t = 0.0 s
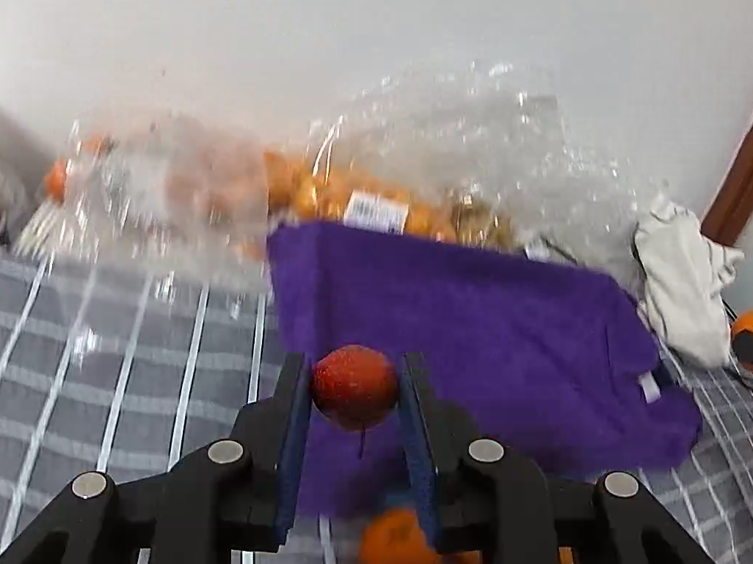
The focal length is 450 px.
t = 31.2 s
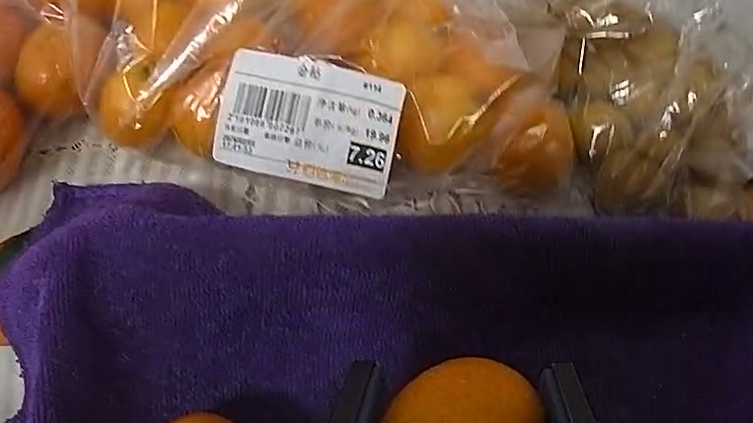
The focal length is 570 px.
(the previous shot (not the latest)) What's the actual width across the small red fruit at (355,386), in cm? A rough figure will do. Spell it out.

Two centimetres

